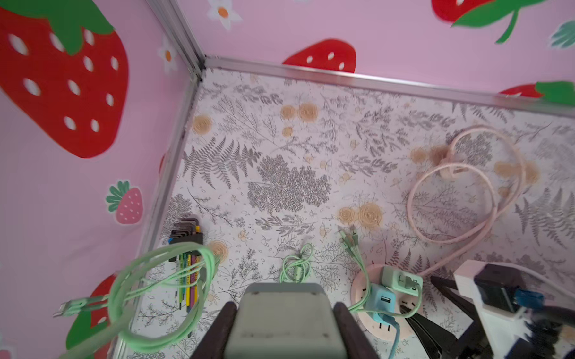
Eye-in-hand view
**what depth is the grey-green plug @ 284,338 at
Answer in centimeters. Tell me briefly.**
In camera coordinates, the grey-green plug @ 284,338 has a depth of 6.8 cm.

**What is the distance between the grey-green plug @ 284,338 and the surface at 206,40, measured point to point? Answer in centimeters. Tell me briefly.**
The real-world distance between the grey-green plug @ 284,338 and the surface at 206,40 is approximately 51.0 cm.

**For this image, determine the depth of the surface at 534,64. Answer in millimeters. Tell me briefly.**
In camera coordinates, the surface at 534,64 has a depth of 367 mm.

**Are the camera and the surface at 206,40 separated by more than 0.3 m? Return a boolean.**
True

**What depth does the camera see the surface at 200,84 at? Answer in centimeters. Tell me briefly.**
The surface at 200,84 has a depth from the camera of 47.0 cm.

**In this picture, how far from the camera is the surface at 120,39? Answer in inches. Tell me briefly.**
Looking through the camera, the surface at 120,39 is about 12.7 in away.

